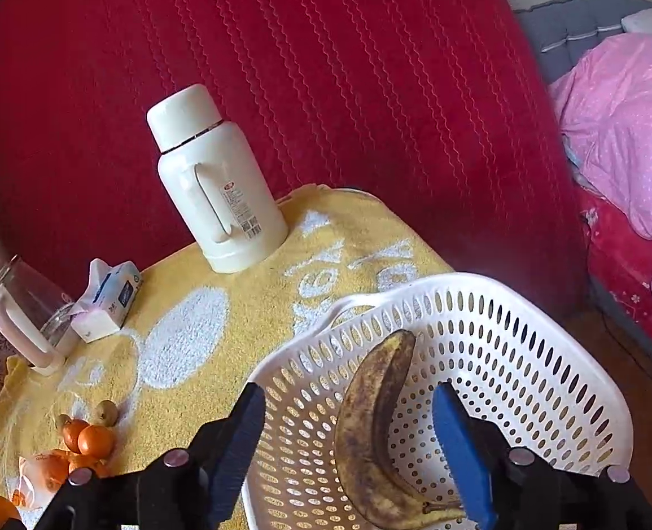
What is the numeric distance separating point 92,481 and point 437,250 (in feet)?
2.954

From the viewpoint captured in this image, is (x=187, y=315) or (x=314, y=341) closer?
(x=314, y=341)

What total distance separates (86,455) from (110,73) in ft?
3.002

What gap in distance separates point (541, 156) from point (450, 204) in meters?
0.332

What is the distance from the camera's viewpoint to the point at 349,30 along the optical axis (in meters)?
0.739

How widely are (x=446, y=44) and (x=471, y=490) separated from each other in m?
0.986

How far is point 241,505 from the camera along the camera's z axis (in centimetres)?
18.5

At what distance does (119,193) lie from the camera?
79.5 cm

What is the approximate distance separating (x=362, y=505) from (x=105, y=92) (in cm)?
103.0

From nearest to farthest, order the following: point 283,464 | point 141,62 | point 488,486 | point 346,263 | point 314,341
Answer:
point 488,486 → point 283,464 → point 314,341 → point 346,263 → point 141,62

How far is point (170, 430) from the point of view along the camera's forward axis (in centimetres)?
26.2

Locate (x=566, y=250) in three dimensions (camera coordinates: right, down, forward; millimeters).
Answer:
(749, -65, 901)

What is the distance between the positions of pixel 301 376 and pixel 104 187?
87.7 centimetres

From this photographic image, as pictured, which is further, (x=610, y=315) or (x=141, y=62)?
(x=610, y=315)

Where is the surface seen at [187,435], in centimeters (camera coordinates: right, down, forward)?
(-12.1, 14.1, 25.3)

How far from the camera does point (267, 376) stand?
18.7 centimetres

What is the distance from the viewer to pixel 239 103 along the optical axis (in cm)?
77.5

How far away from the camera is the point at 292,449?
0.560 ft

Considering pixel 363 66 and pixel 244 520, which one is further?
pixel 363 66

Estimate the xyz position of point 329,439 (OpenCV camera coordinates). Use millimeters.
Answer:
(1, 105, 190)

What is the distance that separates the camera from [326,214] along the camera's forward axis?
0.477 meters

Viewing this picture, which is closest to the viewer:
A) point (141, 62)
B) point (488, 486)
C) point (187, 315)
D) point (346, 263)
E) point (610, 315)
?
point (488, 486)

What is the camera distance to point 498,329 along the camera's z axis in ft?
0.594
